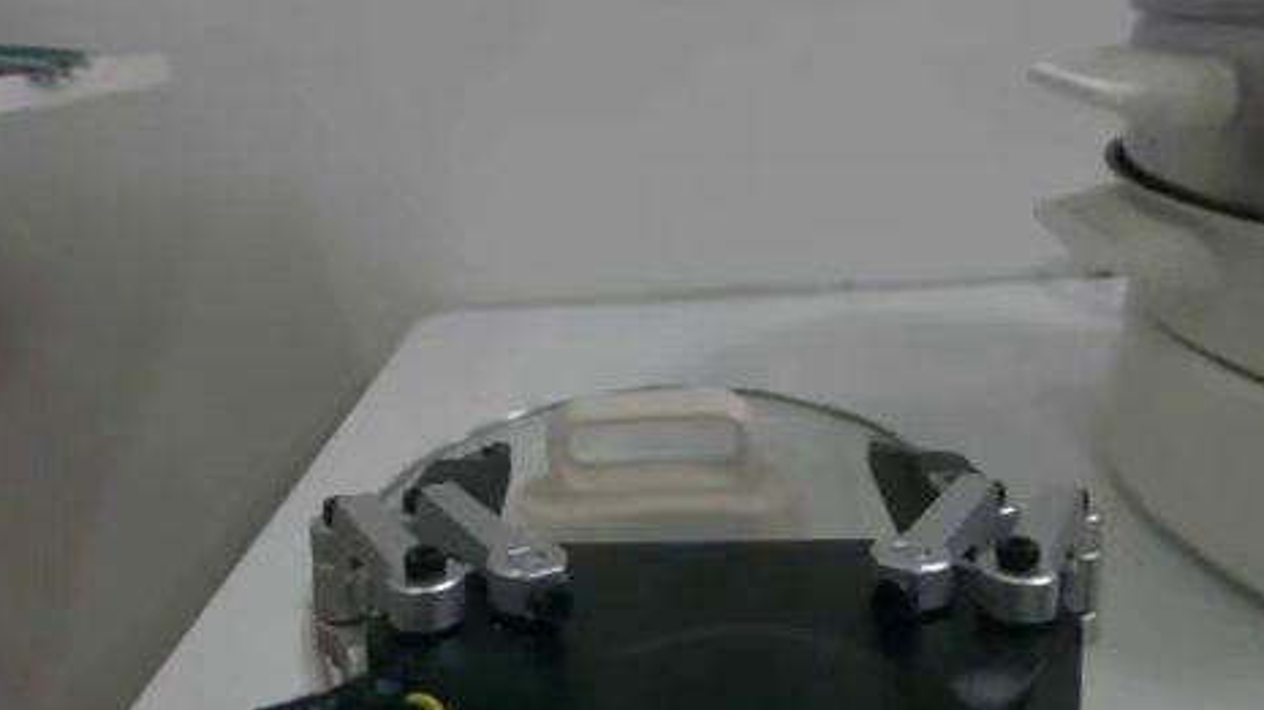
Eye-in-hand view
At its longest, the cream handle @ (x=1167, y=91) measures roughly 76 mm.
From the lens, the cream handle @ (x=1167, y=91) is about 308 mm away.
